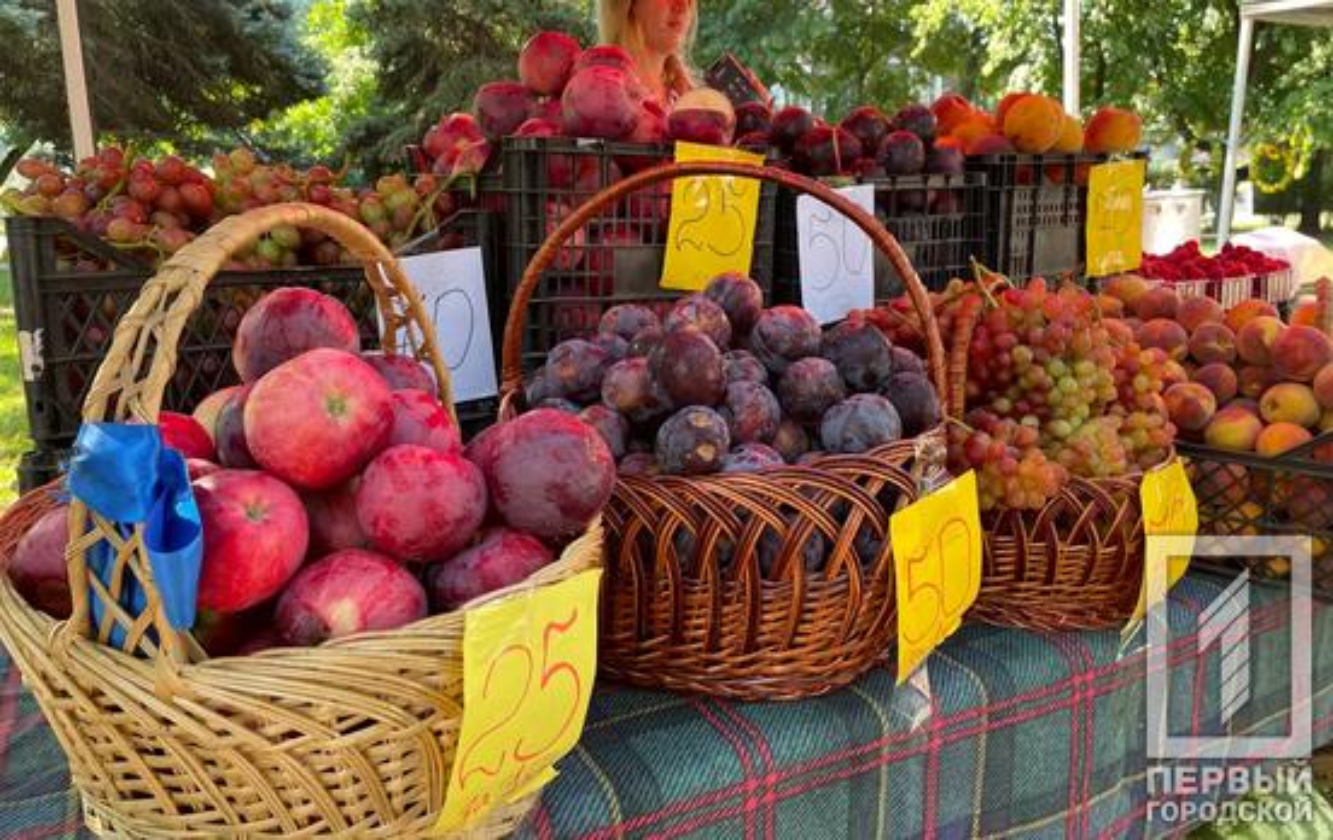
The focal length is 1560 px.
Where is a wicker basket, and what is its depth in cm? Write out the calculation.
Location: (725, 525)
Opposite edges: (706, 162), (769, 698)
Size in the image = √((769 - 706)² + (698 - 162)²) = 540 px
Physical size ≈ 37.7 cm
Depth = focal length · physical size / size in the image = 1560 · 37.7 / 540 = 108.9 cm
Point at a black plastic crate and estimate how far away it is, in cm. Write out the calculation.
Location: (107, 293)
Opposite edges: (20, 331), (498, 273)
Size in the image = √((498 - 20)² + (331 - 273)²) = 482 px
Physical size ≈ 41.3 cm
Depth = focal length · physical size / size in the image = 1560 · 41.3 / 482 = 133.7 cm
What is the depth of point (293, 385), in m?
0.922
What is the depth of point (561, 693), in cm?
92.4
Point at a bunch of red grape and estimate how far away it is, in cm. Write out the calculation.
Location: (1056, 397)
Opposite edges: (1008, 508), (1095, 300)
Size in the image = √((1095 - 1008)² + (508 - 300)²) = 225 px
Physical size ≈ 19.6 cm
Depth = focal length · physical size / size in the image = 1560 · 19.6 / 225 = 135.9 cm
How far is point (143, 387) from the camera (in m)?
0.831
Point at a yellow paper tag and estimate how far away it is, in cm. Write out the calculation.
Location: (522, 693)
Opposite edges: (467, 826), (575, 575)
Size in the image = √((575 - 467)² + (826 - 575)²) = 273 px
Physical size ≈ 15.6 cm
Depth = focal length · physical size / size in the image = 1560 · 15.6 / 273 = 89.1 cm
